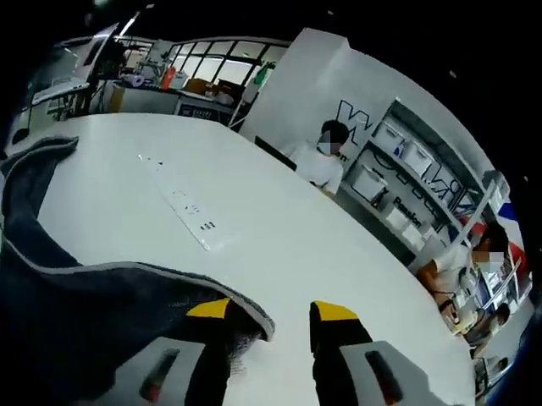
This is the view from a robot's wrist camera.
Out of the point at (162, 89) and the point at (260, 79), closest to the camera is the point at (162, 89).
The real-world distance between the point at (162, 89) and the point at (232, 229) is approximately 222 cm.
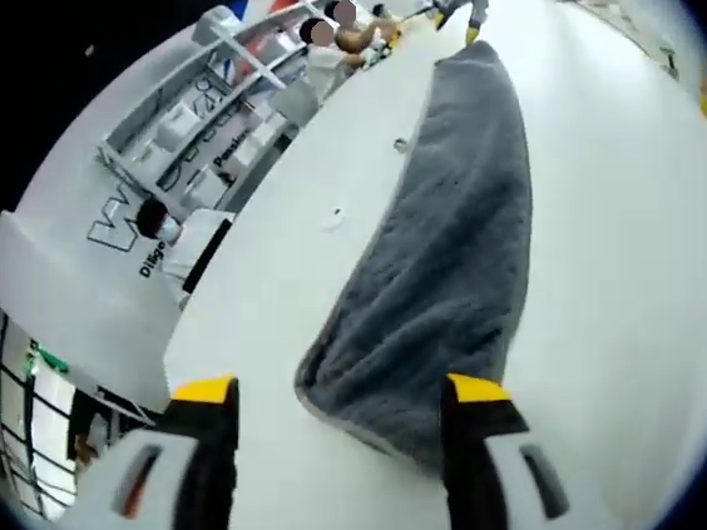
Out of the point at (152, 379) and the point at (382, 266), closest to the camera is the point at (382, 266).
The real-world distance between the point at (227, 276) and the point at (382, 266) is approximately 51 cm.
